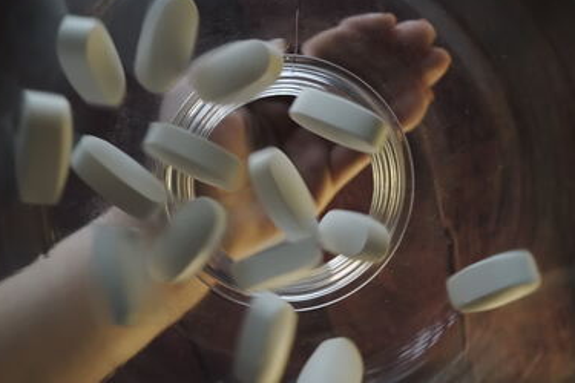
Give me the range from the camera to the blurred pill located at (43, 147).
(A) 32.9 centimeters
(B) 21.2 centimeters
(B)
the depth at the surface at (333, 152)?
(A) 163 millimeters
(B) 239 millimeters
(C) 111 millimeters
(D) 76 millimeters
(B)
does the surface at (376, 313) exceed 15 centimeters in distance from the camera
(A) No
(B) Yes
(B)
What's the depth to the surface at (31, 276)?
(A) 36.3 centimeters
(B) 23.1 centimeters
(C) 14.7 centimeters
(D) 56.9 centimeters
(B)
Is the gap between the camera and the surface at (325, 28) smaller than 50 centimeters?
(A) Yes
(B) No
(A)
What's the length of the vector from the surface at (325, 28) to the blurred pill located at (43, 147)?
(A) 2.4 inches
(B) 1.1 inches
(A)
